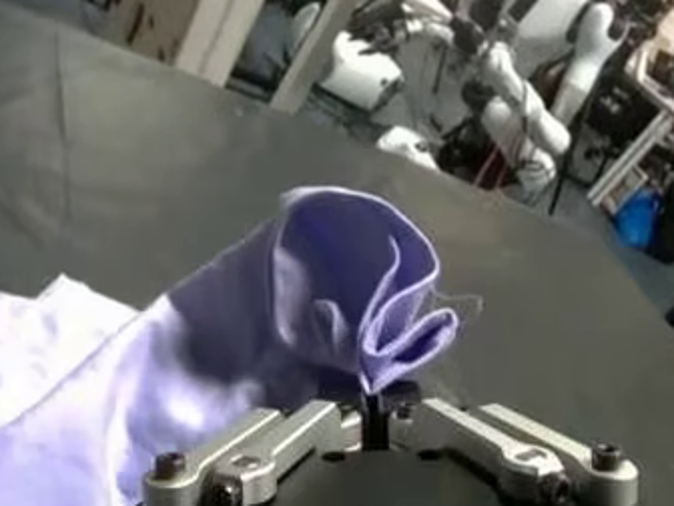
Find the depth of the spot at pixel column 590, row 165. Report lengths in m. Approx. 4.245 m.
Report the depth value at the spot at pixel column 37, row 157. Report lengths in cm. Approx. 37.7 cm.
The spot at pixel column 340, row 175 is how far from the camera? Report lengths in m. Approx. 0.570 m.
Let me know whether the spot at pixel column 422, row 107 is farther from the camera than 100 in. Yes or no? Yes.
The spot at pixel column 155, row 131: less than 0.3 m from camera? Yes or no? No.
